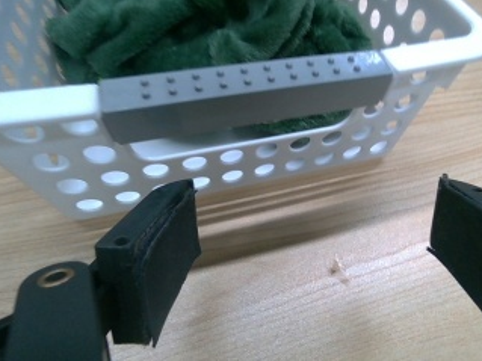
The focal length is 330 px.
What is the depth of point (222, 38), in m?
0.143
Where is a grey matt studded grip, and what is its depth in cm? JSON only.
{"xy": [248, 92], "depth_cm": 8.6}
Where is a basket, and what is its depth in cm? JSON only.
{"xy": [52, 104], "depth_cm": 7.7}
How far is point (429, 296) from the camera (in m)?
0.135
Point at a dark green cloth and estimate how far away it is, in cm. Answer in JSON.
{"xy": [201, 27], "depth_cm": 15.0}
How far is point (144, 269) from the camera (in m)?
0.066
